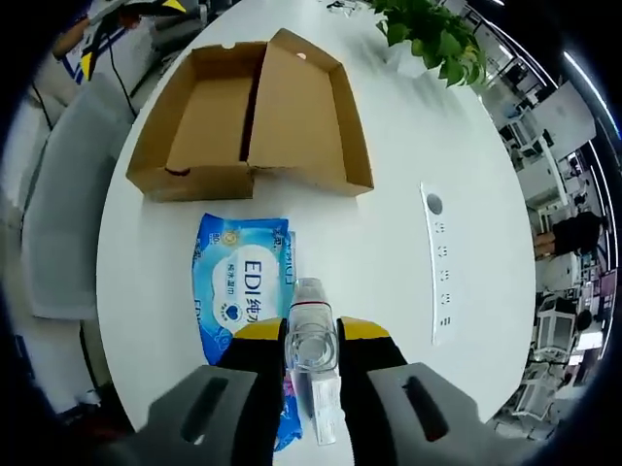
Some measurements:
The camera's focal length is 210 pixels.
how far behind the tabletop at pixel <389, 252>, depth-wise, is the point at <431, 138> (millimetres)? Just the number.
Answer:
88
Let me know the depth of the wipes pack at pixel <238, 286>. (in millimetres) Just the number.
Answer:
203
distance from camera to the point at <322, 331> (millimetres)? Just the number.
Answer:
96
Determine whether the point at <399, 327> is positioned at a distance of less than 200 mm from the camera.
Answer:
No.
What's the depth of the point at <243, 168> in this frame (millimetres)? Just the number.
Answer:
186
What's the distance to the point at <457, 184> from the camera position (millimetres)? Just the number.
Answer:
352
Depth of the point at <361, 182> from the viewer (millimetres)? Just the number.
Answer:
269
